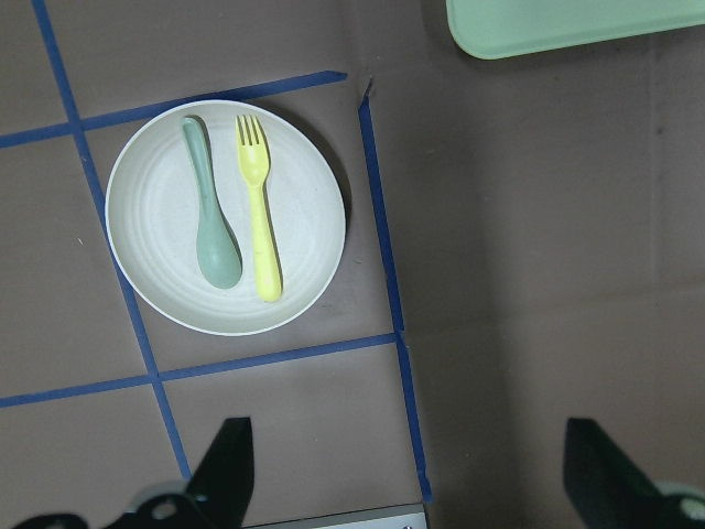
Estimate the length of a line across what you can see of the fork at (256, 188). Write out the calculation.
Actual span ≈ 16.1 cm
Opposite edges: (249, 116), (268, 301)
Span in the image = √((268 - 249)² + (301 - 116)²) = 186 px
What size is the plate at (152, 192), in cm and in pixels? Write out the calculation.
Actual span ≈ 20.2 cm
Opposite edges: (138, 131), (311, 304)
Span in the image = √((311 - 138)² + (304 - 131)²) = 245 px
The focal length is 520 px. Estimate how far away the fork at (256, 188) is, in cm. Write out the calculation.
Distance = focal length × actual span / span in the image = 520 × 16.1 / 186 = 45.0 cm
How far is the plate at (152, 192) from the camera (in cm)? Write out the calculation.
Distance = focal length × actual span / span in the image = 520 × 20.2 / 245 = 42.9 cm
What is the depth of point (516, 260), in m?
0.472
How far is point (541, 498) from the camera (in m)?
0.548
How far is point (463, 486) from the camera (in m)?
0.542
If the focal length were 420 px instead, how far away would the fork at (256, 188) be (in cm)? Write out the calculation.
Distance = focal length × actual span / span in the image = 420 × 16.1 / 186 = 36.4 cm
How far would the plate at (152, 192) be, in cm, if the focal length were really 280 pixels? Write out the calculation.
Distance = focal length × actual span / span in the image = 280 × 20.2 / 245 = 23.1 cm
